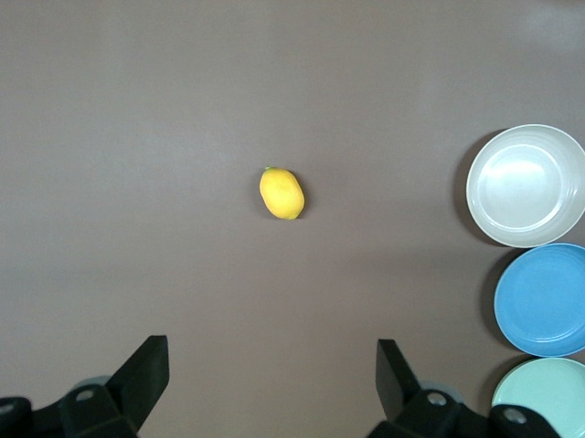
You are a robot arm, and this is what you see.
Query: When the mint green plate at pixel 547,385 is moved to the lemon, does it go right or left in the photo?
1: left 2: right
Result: 1
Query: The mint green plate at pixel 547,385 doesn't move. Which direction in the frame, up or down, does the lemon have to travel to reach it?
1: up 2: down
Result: 2
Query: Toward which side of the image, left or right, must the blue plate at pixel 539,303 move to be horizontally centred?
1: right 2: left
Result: 2
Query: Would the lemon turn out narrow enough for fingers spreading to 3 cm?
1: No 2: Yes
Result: 1
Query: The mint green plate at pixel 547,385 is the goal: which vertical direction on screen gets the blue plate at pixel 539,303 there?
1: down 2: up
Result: 1
